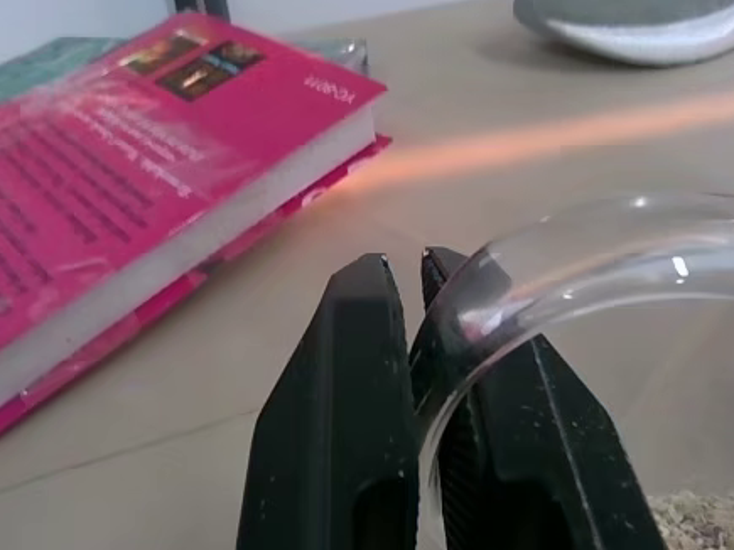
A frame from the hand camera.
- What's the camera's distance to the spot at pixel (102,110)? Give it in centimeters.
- That's 29.5 cm.
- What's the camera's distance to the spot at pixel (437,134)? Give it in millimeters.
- Maybe 375 mm.
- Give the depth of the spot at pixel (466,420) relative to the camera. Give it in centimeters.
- Estimated at 6.9 cm.
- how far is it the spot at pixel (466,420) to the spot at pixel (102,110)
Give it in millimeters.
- Around 275 mm.
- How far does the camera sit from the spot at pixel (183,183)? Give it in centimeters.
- Roughly 24.7 cm from the viewpoint.
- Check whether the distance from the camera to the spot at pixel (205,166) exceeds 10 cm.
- yep
